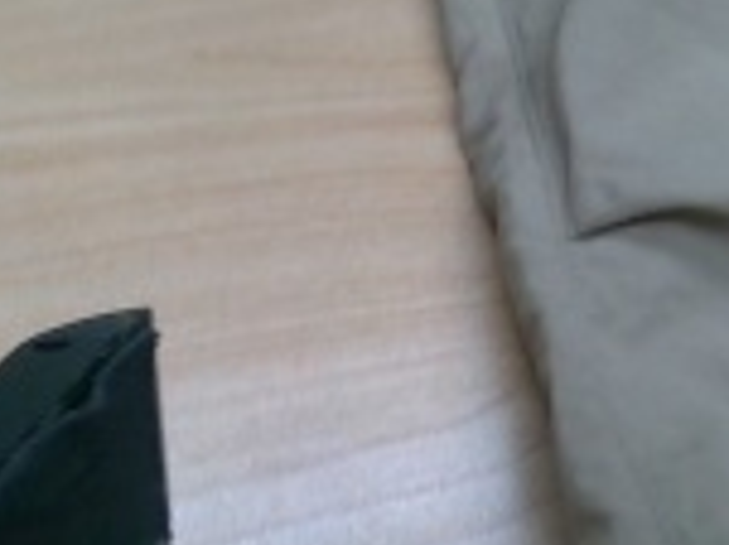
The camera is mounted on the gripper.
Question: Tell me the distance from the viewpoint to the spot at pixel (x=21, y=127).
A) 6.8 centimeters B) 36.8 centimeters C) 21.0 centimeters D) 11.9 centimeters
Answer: C) 21.0 centimeters

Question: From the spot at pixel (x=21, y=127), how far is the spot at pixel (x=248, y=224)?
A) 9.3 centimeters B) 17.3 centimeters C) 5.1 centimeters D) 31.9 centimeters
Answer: C) 5.1 centimeters

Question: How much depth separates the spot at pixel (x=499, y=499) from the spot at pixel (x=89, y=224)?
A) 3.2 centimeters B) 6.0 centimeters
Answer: A) 3.2 centimeters

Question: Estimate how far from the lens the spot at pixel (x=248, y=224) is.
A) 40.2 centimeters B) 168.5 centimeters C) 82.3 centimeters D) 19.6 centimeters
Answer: D) 19.6 centimeters

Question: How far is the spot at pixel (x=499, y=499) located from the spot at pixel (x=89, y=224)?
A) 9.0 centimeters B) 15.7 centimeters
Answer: A) 9.0 centimeters

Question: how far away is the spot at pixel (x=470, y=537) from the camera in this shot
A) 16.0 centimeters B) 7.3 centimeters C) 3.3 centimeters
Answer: A) 16.0 centimeters

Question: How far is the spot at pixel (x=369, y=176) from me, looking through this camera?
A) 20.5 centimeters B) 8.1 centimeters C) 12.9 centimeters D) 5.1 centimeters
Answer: A) 20.5 centimeters

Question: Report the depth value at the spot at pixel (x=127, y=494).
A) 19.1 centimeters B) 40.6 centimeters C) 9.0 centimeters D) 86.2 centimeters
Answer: C) 9.0 centimeters

